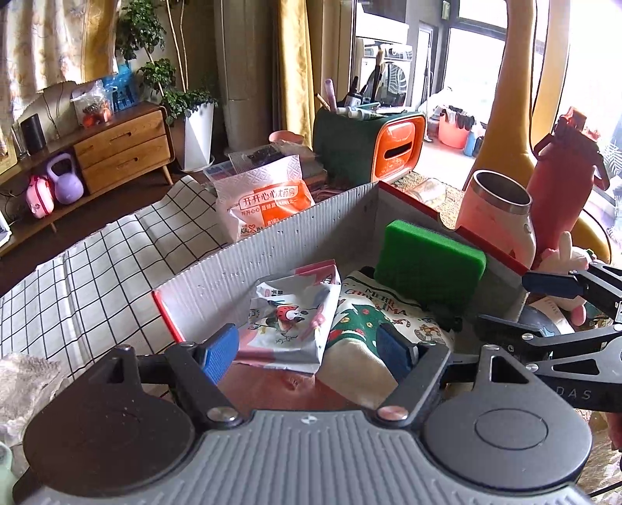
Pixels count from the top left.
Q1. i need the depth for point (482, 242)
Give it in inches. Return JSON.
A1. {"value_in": 10.2}

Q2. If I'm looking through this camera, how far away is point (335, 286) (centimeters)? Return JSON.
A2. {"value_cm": 23.8}

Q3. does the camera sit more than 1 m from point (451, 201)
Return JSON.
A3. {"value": false}

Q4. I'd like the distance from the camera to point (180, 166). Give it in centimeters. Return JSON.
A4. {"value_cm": 160.3}

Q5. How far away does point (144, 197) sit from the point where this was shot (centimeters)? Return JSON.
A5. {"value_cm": 144.5}

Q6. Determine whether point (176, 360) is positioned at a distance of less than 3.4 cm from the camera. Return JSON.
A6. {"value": false}

